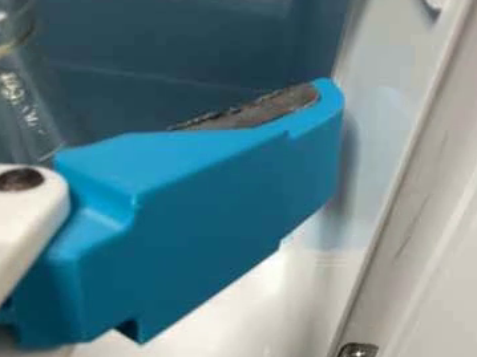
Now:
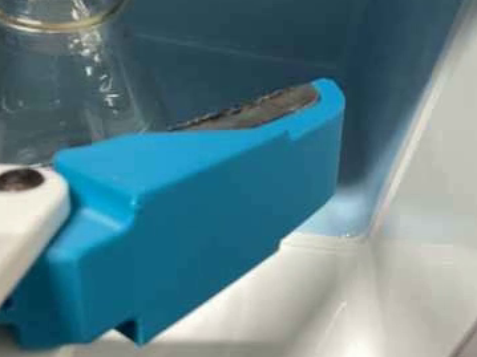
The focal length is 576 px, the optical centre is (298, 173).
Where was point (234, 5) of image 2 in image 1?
[178, 37]
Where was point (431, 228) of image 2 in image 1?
[328, 226]
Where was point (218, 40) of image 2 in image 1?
[165, 69]
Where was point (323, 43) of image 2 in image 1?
[264, 69]
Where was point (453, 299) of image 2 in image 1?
[338, 285]
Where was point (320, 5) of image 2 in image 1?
[258, 35]
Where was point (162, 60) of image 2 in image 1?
[112, 89]
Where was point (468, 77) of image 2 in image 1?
[349, 90]
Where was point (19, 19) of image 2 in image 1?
out of view
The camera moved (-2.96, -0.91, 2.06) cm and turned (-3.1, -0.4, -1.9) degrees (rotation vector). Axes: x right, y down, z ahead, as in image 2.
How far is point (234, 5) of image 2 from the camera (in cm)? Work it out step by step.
Match in image 1: (178, 37)
Lens distortion: small
Corrected for the turn = (178, 37) rotated by (3.1, 0.4, 1.9) degrees = (186, 0)
Shift in x = 186 - 234 = -48 px
Pixels from centre = 186 - 298 = -112 px
Depth = (focal length × move right - pixels from centre × move ahead) / shift = (576 × (-2.96) - (-112) × 2.06) / (-48) = (-1704.96 - (-230.72)) / (-48) = -1474.24 / (-48) = 30.7 cm
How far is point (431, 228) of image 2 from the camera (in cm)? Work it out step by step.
Match in image 1: (328, 226)
Lens distortion: small
Corrected for the turn = (328, 226) rotated by (3.1, 0.4, 1.9) degrees = (331, 196)
Shift in x = 331 - 431 = -100 px
Pixels from centre = 331 - 298 = 33 px
Depth = (focal length × move right - pixels from centre × move ahead) / shift = (576 × (-2.96) - 33 × 2.06) / (-100) = (-1704.96 - 67.98) / (-100) = -1772.94 / (-100) = 17.7 cm
